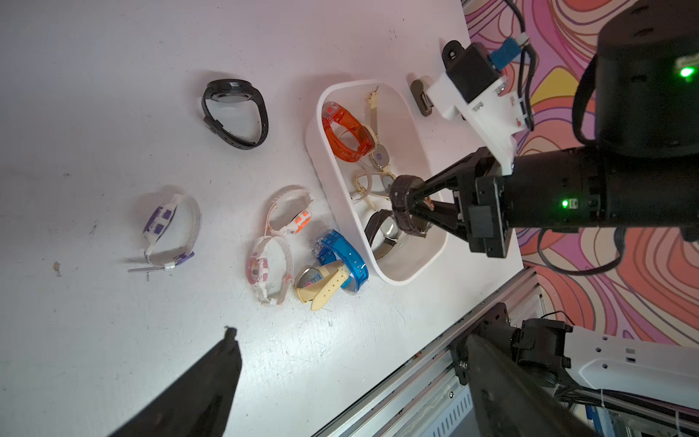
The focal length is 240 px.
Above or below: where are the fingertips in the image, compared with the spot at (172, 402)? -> In the image, the fingertips are above the spot at (172, 402).
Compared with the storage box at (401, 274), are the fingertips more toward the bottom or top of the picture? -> The fingertips are closer to the bottom edge than the storage box at (401, 274).
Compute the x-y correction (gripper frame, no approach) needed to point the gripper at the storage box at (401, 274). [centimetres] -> Move the gripper 7.1 centimeters right and 13.2 centimeters down.
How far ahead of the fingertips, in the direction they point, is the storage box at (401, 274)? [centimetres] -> Around 20.4 centimeters forward.
